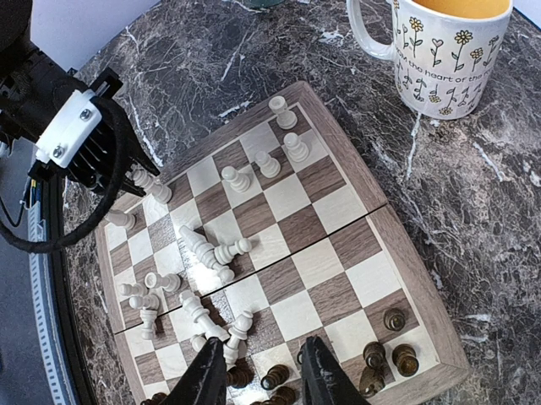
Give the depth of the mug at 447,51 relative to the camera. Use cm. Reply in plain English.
Depth: 14.3 cm.
